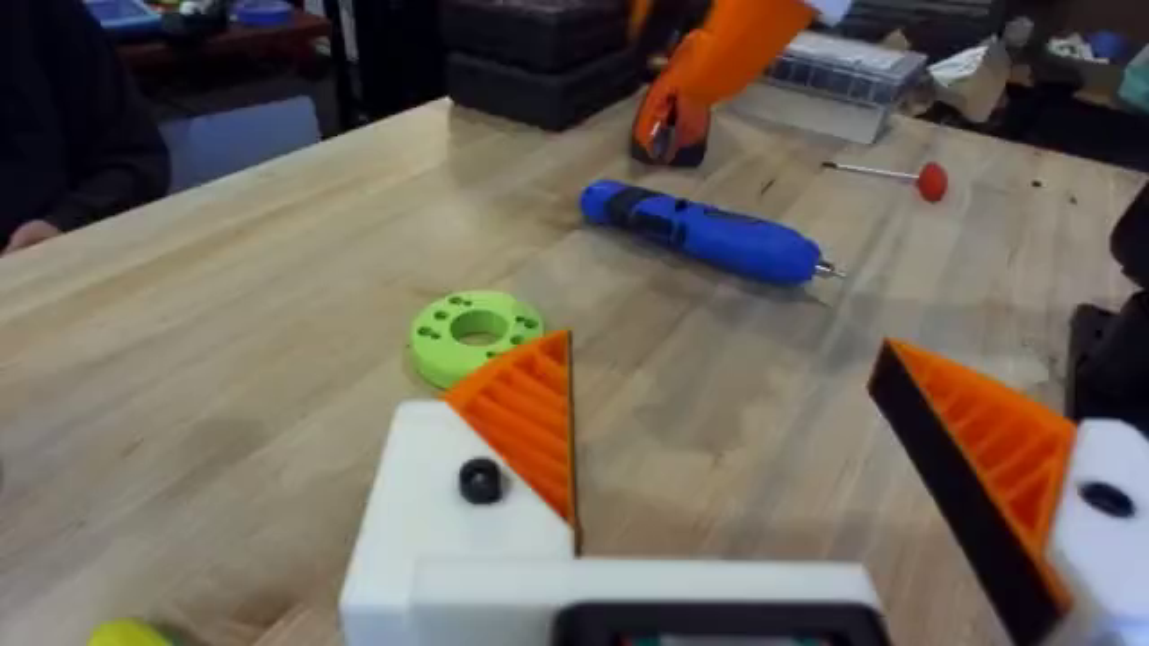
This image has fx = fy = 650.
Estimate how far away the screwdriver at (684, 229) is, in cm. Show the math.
True span: about 23.0 cm
Opposite edges: (580, 201), (843, 272)
Span in pixels = sqrt((843 - 580)^2 + (272 - 201)^2) = 272 px
Distance from the camera = focal length * true span / span in pixels = 650 * 23.0 / 272 = 55.0 cm
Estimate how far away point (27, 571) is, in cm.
29.9
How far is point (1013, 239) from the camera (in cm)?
61.0
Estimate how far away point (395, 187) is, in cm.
62.3
